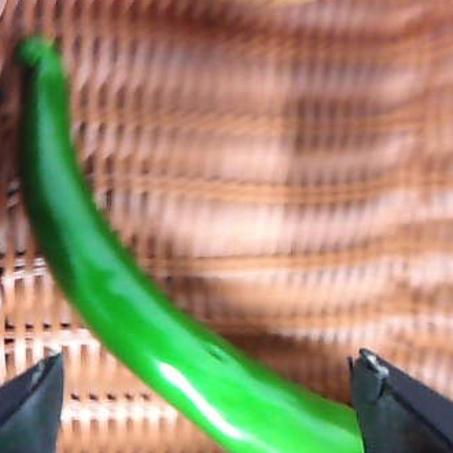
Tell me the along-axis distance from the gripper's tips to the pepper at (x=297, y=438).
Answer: 3.1 cm
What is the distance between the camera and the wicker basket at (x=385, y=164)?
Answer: 21.8 cm
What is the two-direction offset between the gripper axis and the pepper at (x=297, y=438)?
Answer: Right by 2.4 cm, down by 4.1 cm
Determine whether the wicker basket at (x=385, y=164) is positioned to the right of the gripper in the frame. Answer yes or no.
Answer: Yes
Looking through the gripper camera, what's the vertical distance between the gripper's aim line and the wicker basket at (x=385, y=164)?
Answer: Up by 2.2 cm
